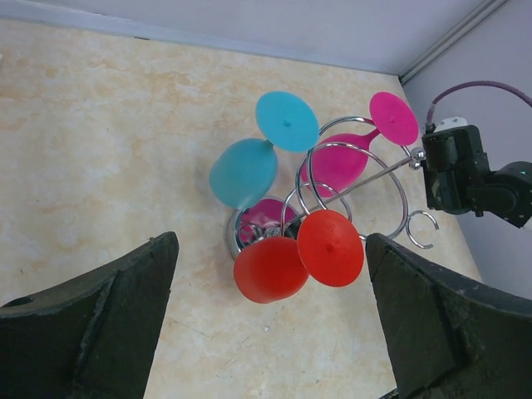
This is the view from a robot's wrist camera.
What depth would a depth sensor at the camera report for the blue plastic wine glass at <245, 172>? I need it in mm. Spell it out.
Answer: three hundred ninety-seven millimetres
